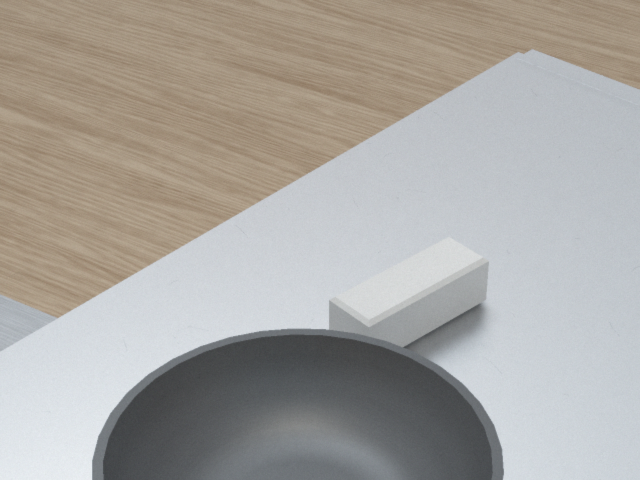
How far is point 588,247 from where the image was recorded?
52.6cm

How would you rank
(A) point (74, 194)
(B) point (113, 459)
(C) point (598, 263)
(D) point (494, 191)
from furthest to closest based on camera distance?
(A) point (74, 194), (D) point (494, 191), (C) point (598, 263), (B) point (113, 459)

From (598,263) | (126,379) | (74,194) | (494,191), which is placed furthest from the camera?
(74,194)

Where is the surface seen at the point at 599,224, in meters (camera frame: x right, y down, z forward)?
(0.102, -0.006, 0.538)

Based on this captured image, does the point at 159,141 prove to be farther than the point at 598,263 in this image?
Yes

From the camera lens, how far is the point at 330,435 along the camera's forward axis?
0.437m

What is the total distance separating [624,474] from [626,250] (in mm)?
115

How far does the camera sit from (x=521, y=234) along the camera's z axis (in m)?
0.533

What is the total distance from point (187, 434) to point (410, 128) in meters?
0.208

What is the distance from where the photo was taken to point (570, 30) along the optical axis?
10.050 feet

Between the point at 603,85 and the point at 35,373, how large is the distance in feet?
0.924

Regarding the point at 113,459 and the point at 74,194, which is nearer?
the point at 113,459

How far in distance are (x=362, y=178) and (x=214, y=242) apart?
69mm

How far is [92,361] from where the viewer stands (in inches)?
18.68

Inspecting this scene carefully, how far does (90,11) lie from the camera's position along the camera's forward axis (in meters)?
3.145

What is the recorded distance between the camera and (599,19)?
10.186 feet

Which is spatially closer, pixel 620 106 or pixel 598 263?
pixel 598 263

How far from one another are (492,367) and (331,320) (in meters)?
0.054

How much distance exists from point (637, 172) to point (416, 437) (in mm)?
187

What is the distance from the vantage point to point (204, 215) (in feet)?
8.196

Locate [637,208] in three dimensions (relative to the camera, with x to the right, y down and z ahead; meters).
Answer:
(0.117, -0.012, 0.547)

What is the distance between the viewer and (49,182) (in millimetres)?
2586

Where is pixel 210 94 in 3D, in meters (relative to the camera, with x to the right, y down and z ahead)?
(-0.211, -0.280, 2.844)
